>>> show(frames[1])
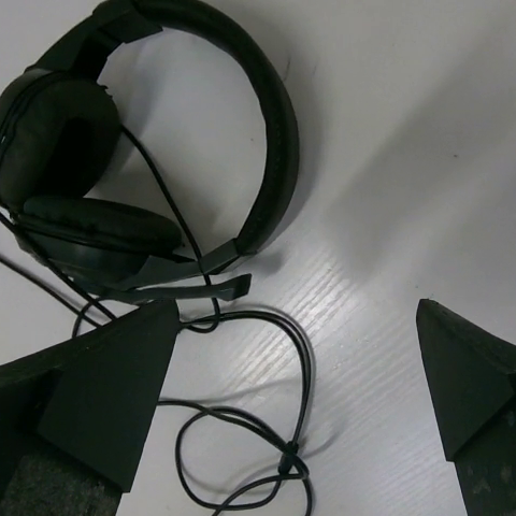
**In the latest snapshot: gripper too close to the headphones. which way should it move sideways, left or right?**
right

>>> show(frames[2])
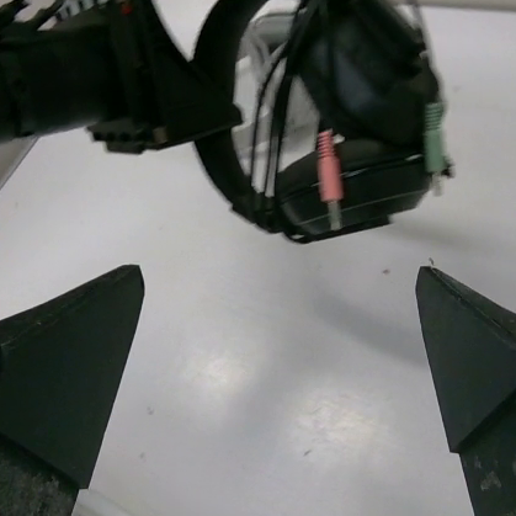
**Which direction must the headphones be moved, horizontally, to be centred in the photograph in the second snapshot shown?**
left

